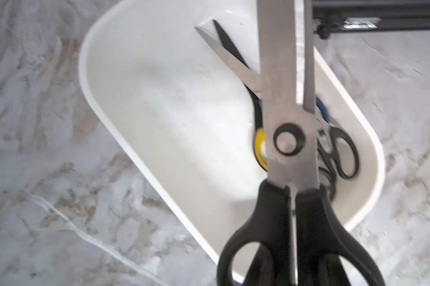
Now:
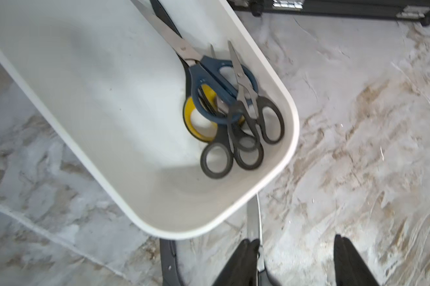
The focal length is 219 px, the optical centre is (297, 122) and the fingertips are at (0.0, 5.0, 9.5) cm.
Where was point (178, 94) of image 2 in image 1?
[246, 125]
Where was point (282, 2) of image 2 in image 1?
[354, 23]
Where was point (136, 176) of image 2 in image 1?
[210, 210]
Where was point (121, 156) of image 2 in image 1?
[198, 194]
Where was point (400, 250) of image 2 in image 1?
out of view
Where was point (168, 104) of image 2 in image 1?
[236, 136]
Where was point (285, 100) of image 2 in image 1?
[364, 132]
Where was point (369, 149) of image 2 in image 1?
out of view
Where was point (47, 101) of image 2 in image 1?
[130, 140]
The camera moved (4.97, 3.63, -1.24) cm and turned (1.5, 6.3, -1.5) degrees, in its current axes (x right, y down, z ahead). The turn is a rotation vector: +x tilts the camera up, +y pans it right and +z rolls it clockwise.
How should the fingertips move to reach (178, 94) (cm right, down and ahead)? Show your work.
Match in image 1: (246, 125)
Lens distortion: small
Without the rotation = (246, 125) rotated by (-1.5, -6.3, 1.5) degrees = (220, 129)
Parallax in x = 220 - 178 = 42 px
Pixels from centre = 220 - 297 = -77 px
Depth = (focal length × move right - pixels from centre × move ahead) / parallax = (219 × 4.97 - (-77) × (-1.24)) / 42 = (1088.43 - 95.48) / 42 = 992.95 / 42 = 23.6 cm
Right of the camera ≈ -12.7 cm
Down from the camera ≈ -2.9 cm
From the fingertips = (right, down, depth) - fingertips = (-12.7, -2.9, 23.6) - (0.0, 5.0, 9.5) = (-12.7, -7.9, 14.1) cm
If I closed now, would that point be between the fingertips? no
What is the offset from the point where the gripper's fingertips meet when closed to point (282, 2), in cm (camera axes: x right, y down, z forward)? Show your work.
Match in image 1: (354, 23)
Lens distortion: small
Without the rotation = (354, 23) rotated by (-1.5, -6.3, 1.5) degrees = (331, 33)
Parallax in x = 331 - 282 = 49 px
Pixels from centre = 331 - 297 = 34 px
Depth = (focal length × move right - pixels from centre × move ahead) / parallax = (219 × 4.97 - 34 × (-1.24)) / 49 = (1088.43 - (-42.16)) / 49 = 1130.59 / 49 = 23.1 cm
Right of the camera ≈ -1.5 cm
Down from the camera ≈ -11.9 cm
From the fingertips = (right, down, depth) - fingertips = (-1.5, -11.9, 23.1) - (0.0, 5.0, 9.5) = (-1.5, -16.9, 13.6) cm
If I closed now, would that point be between the fingertips? no
